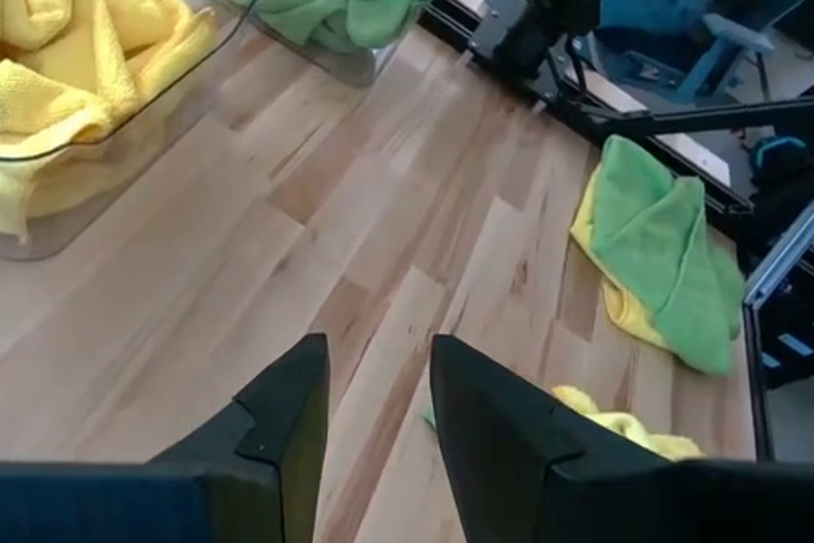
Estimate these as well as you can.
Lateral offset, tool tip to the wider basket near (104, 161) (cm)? 15.2 left
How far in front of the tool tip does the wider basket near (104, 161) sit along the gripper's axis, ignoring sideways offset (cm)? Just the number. 22.3
